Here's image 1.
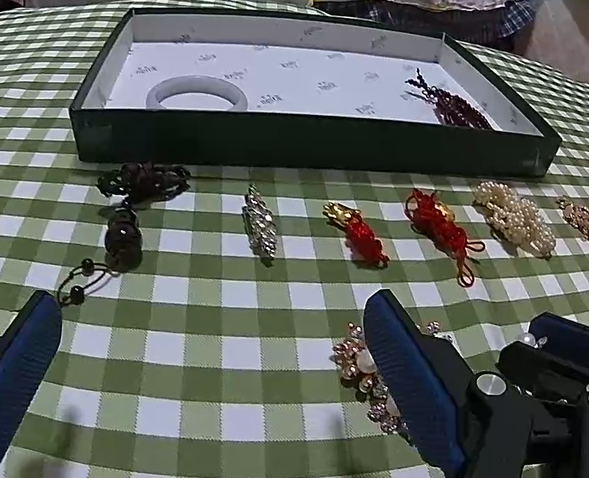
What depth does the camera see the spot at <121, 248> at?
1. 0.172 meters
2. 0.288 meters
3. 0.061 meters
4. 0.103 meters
1. 0.172 meters
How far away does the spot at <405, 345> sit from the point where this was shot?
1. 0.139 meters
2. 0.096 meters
2. 0.096 meters
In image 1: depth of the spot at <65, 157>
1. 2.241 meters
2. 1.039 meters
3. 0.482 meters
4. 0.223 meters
4. 0.223 meters
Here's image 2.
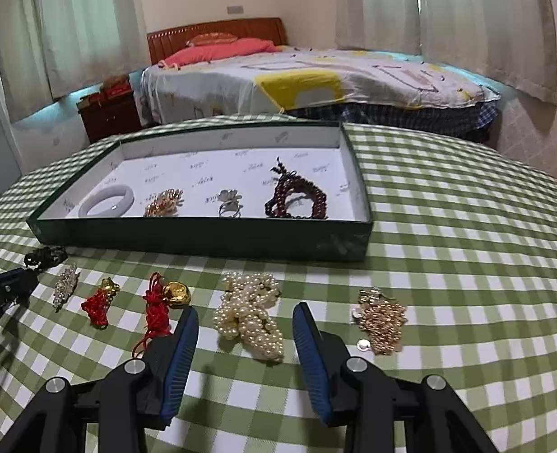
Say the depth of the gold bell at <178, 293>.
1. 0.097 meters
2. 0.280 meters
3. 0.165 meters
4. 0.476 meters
3. 0.165 meters
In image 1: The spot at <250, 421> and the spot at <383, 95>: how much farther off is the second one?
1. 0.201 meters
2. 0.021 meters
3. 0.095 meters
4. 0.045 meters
1. 0.201 meters
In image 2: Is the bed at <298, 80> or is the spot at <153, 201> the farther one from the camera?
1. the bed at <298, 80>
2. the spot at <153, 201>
1. the bed at <298, 80>
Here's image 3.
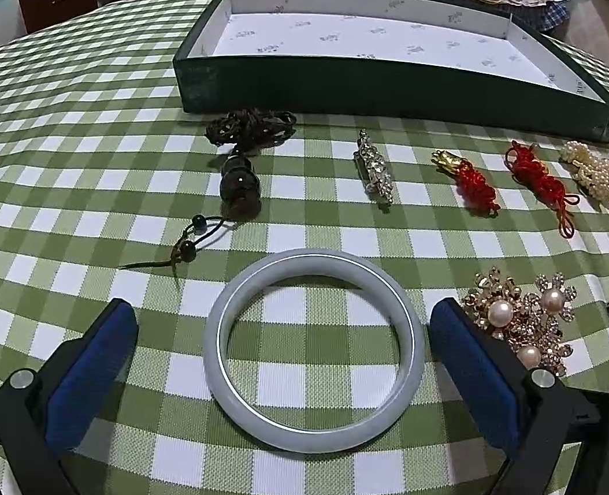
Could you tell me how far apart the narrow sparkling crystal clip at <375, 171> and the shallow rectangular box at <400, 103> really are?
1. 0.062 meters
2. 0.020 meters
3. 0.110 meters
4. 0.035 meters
1. 0.062 meters
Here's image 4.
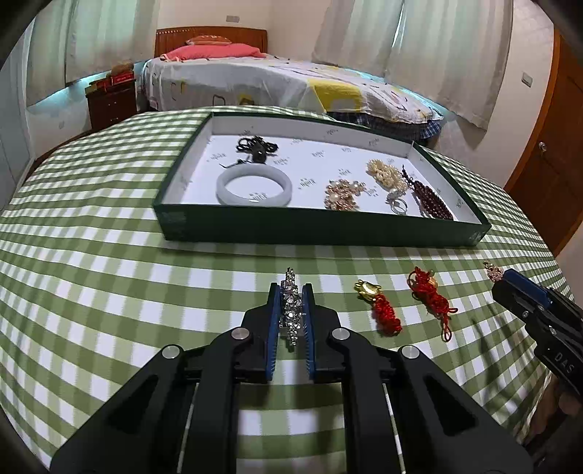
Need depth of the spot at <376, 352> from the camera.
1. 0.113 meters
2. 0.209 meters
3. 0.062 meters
3. 0.062 meters
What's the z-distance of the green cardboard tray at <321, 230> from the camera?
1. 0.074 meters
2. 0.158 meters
2. 0.158 meters
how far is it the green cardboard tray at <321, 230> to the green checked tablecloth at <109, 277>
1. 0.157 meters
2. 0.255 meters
1. 0.157 meters
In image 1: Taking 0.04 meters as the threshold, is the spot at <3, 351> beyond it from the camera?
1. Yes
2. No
1. Yes
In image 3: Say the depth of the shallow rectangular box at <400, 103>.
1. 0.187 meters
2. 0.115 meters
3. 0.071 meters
1. 0.187 meters
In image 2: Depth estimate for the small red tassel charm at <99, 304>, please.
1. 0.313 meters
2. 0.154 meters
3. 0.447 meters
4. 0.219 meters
2. 0.154 meters
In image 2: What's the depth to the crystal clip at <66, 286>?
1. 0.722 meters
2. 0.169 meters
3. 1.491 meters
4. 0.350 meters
2. 0.169 meters
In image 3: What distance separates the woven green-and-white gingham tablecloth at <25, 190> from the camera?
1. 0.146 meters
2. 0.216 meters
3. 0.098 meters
1. 0.146 meters
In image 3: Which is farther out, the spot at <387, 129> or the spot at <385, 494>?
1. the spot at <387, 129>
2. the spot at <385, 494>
1. the spot at <387, 129>
